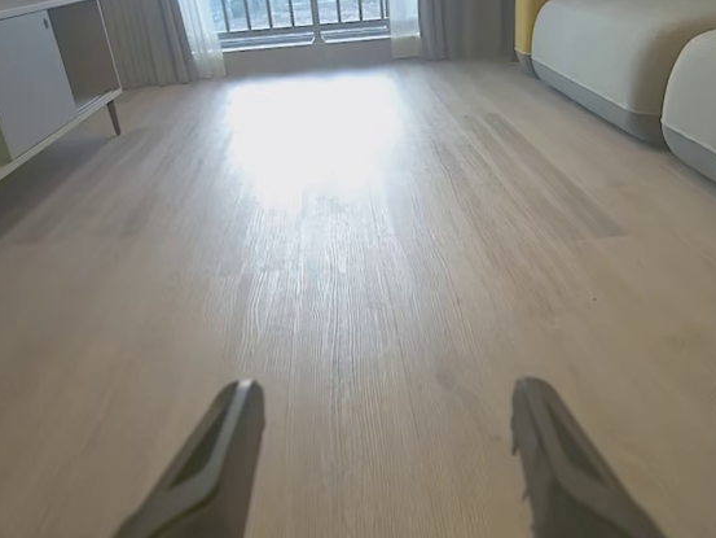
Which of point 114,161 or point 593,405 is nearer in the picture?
point 593,405

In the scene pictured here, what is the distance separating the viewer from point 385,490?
758mm

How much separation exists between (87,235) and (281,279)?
622mm

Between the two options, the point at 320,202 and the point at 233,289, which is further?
the point at 320,202

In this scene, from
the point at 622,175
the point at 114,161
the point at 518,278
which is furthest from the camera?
the point at 114,161

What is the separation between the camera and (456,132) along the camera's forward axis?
215.8 centimetres

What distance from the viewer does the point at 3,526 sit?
0.782 metres

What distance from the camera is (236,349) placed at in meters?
1.086

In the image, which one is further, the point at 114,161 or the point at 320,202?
the point at 114,161

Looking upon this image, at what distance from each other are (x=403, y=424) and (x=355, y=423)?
67 mm

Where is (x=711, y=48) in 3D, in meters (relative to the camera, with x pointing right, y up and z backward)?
(0.815, 0.510, -1.446)

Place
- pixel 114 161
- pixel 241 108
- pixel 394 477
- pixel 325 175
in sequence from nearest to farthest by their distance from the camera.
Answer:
pixel 394 477 → pixel 325 175 → pixel 114 161 → pixel 241 108

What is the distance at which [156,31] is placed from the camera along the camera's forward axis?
129.35 inches

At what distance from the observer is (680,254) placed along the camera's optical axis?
123.1 centimetres

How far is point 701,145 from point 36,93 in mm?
1696

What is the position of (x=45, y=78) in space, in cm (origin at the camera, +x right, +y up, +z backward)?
(-85.0, 51.7, -184.0)

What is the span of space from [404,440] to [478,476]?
0.382ft

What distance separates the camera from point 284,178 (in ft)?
6.188

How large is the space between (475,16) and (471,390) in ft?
9.694

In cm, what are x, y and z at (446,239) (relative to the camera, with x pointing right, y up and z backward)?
(19.2, 6.4, -139.4)

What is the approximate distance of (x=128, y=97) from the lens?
3156 mm

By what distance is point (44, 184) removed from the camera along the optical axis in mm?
2051

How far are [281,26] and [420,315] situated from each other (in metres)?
2.802
